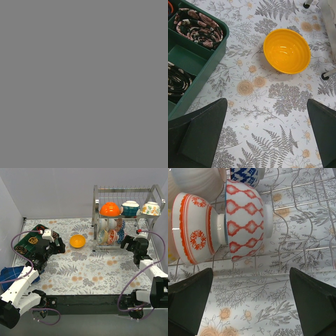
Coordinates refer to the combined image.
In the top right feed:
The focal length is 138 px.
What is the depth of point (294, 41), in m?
0.377
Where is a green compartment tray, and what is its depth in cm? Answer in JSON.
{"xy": [194, 56], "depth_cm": 32.8}
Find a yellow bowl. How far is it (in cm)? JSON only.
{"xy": [286, 50], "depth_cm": 38.5}
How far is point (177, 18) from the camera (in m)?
0.277
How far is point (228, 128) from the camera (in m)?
0.308
